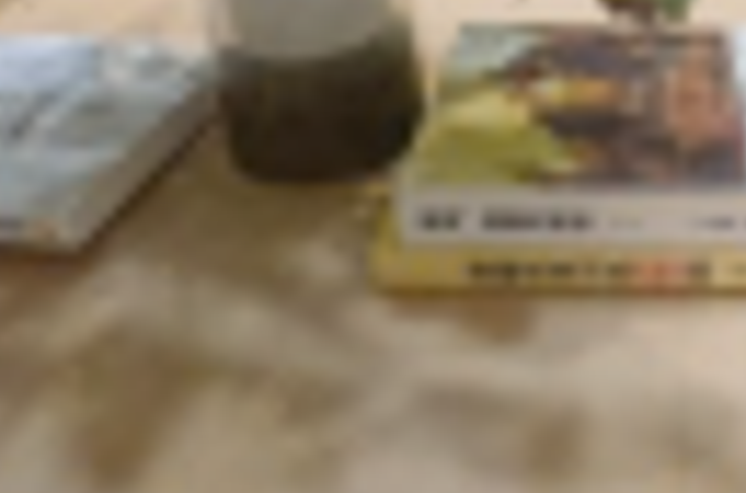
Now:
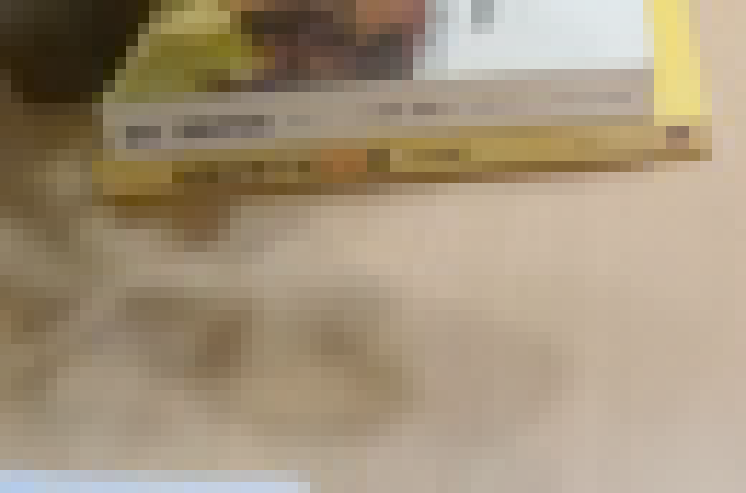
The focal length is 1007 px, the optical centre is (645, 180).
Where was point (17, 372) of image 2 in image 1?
[291, 460]
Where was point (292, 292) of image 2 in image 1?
[625, 397]
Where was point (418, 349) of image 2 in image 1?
out of view
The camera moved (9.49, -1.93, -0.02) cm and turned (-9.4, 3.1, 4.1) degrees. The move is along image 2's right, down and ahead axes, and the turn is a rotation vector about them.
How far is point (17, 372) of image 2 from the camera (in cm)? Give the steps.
In image 1: (291, 460)
Lens distortion: too large to triangulate
Estimated depth ≈ 28.5 cm
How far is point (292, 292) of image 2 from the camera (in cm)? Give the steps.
In image 1: (625, 397)
Lens distortion: too large to triangulate
Estimated depth ≈ 31.3 cm
